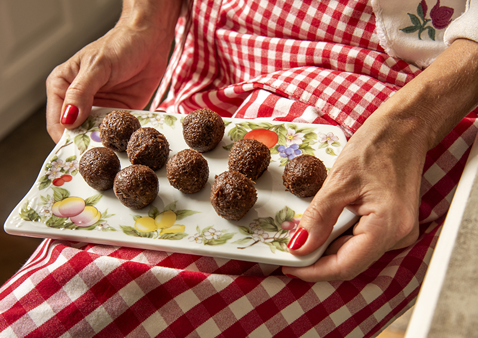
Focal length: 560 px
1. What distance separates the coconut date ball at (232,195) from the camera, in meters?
Approximately 0.417 m.
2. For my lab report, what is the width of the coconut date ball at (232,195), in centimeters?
3.4 cm or so.
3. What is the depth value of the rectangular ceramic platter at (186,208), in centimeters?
About 44.4 cm.
